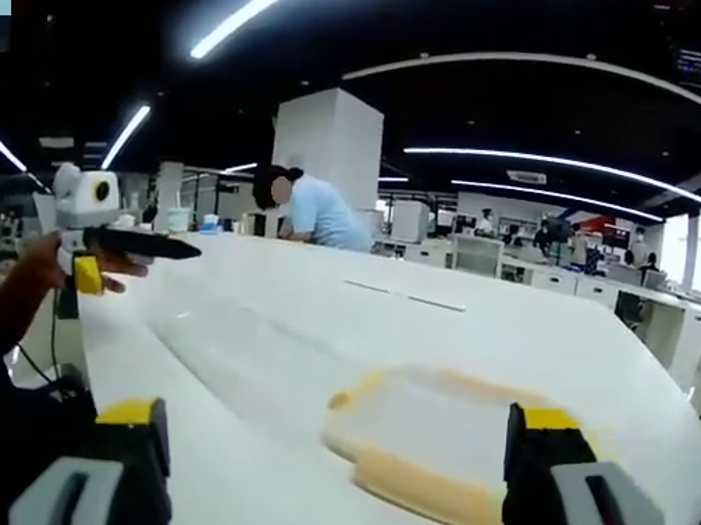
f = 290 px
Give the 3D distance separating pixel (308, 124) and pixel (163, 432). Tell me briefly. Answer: approx 3.81 metres
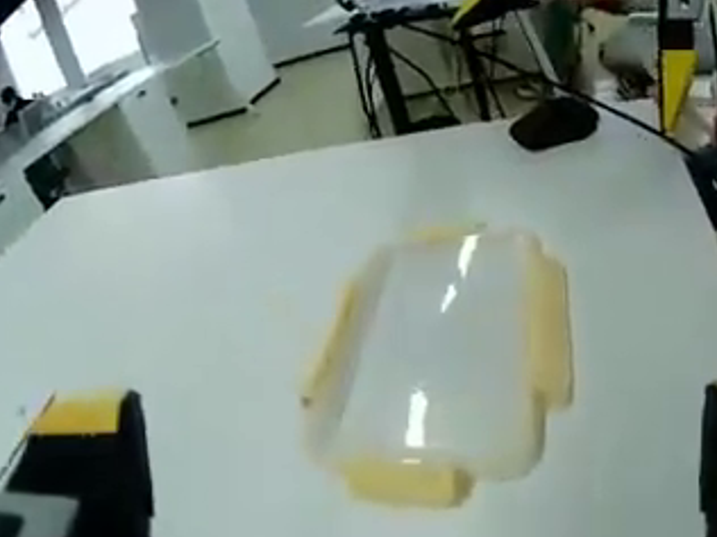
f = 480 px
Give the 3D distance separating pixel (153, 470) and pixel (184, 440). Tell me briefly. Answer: approx 0.04 metres
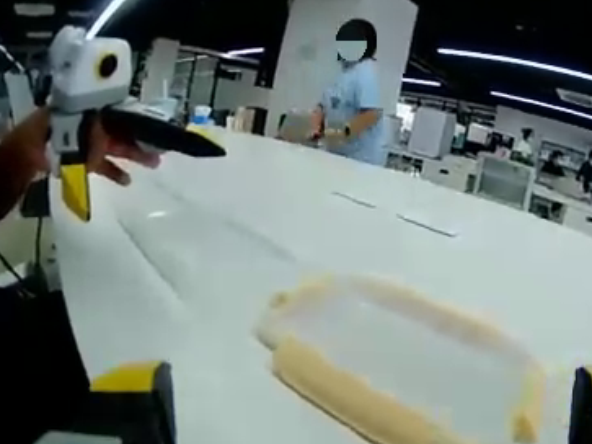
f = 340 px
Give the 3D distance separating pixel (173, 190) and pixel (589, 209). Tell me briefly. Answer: approx 2.45 metres
